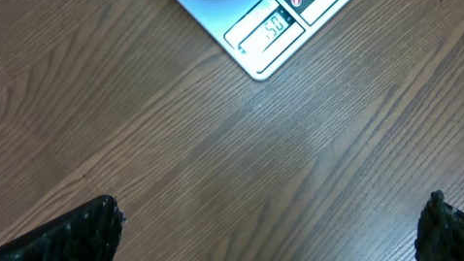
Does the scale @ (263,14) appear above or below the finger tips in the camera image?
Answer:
Above.
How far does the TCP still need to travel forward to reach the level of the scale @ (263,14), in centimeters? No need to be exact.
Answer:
~26 centimeters.
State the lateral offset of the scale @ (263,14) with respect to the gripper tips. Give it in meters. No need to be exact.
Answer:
0.01 meters left.
